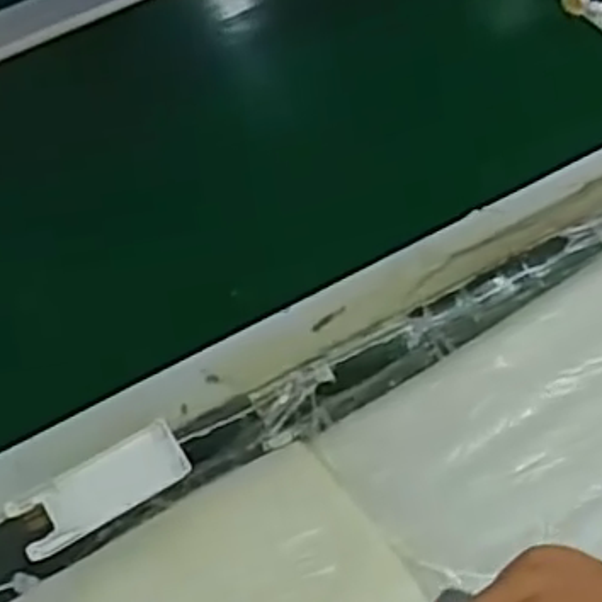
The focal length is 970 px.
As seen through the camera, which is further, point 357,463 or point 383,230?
point 383,230

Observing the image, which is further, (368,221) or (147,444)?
(368,221)

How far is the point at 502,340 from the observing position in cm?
62.2

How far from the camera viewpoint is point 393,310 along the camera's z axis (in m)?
0.640

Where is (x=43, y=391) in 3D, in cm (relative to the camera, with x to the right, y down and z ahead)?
(-20.5, 7.3, 78.3)

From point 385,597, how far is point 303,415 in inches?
4.94

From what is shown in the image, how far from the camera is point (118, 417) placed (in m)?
0.616

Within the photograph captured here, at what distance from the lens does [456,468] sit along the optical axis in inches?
23.05

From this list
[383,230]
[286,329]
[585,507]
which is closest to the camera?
[585,507]

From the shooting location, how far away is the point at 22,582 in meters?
0.565

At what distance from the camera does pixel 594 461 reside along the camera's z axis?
56.8cm

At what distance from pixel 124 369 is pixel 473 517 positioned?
339mm

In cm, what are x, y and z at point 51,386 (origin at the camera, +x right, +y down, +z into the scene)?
(-19.9, 6.9, 78.5)

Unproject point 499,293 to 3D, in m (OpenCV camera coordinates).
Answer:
(0.131, -0.005, 0.638)

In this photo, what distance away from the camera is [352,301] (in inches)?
25.50

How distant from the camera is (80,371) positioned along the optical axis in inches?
31.19

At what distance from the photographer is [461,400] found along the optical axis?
1.969 feet

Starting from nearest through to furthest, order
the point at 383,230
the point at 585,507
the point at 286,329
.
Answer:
the point at 585,507, the point at 286,329, the point at 383,230

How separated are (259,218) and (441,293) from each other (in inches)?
10.42

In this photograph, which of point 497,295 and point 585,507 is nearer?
point 585,507

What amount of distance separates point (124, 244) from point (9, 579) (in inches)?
14.51

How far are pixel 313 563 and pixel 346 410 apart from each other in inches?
3.93
